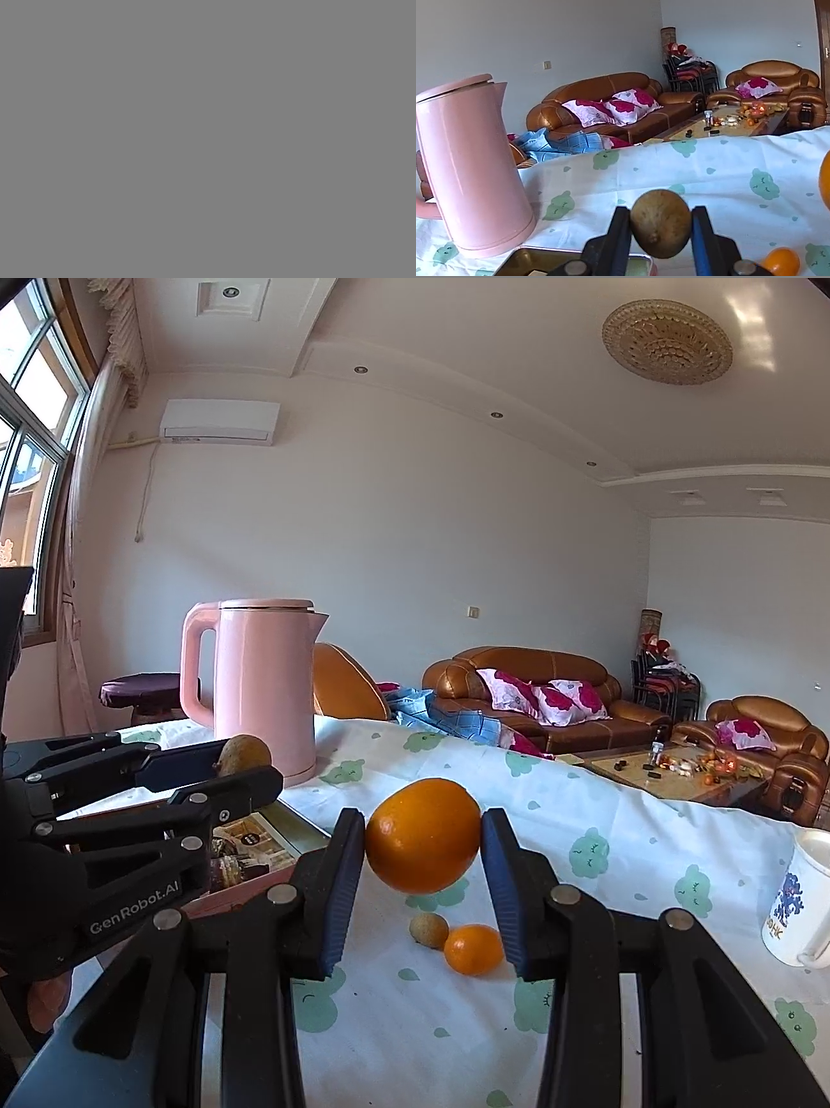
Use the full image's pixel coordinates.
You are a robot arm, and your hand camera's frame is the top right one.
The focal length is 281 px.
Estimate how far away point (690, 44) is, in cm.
448.0
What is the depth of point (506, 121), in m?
2.38
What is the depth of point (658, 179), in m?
0.43
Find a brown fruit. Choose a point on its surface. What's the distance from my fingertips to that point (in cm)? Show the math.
Where the fingertips would meet: pixel (659, 216), depth ≈ 13.1 cm
Brown fruit: pixel (660, 229), depth ≈ 10.4 cm
Forward = object depth - fingertip depth = 10.4 - 13.1 = -2.7 cm
Right of the fingertips ≈ 0.0 cm
Down from the fingertips ≈ -0.2 cm
Total distance = sqrt(forward^2 + right^2 + down^2) = sqrt((-2.7)^2 + 0.0^2 + (-0.2)^2) = 2.7 cm
